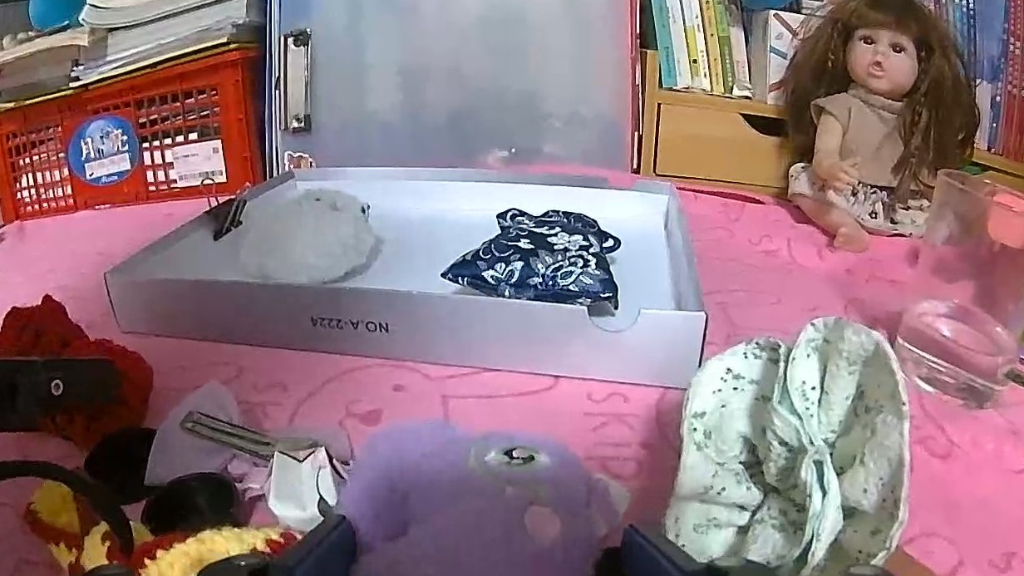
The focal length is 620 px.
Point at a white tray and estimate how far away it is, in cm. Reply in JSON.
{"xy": [410, 334], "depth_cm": 26.1}
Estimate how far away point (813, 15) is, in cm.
46.4
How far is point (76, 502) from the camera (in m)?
0.172
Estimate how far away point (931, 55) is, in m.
0.374
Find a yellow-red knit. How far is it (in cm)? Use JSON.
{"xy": [169, 546], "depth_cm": 14.6}
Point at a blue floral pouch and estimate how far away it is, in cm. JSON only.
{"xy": [534, 259], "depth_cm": 28.5}
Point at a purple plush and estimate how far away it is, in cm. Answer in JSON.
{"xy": [476, 542], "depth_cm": 12.1}
